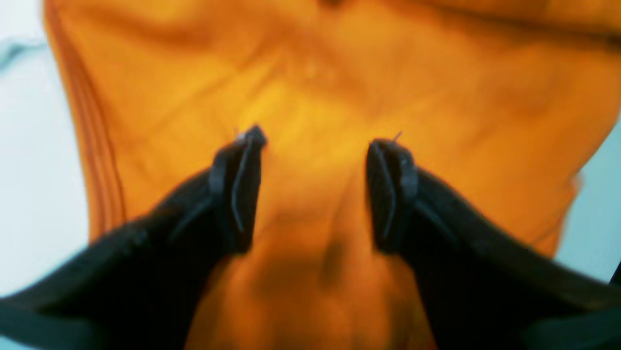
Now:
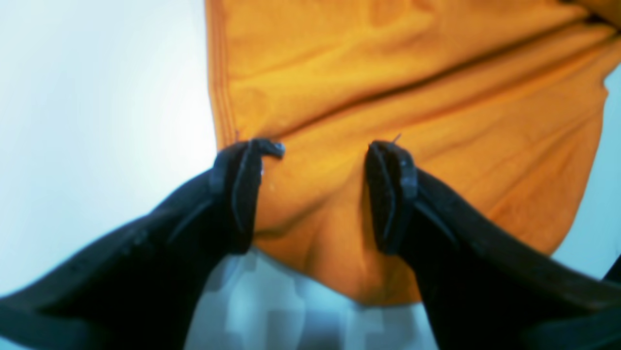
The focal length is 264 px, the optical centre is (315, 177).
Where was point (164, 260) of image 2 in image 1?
on the gripper
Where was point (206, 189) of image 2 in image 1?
on the gripper
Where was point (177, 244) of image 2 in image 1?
on the gripper
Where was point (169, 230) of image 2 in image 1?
on the gripper
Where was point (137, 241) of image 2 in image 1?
on the gripper
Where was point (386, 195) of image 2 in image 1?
on the gripper
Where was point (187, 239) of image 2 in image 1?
on the gripper
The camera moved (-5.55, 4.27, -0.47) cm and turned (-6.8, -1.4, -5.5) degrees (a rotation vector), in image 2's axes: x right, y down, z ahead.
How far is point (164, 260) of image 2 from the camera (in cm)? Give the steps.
Match in image 1: it moves with the camera, so can't triangulate
Depth by eye ≈ 6.5 cm
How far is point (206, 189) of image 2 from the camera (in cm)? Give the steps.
Match in image 1: it moves with the camera, so can't triangulate
Depth by eye ≈ 7.9 cm
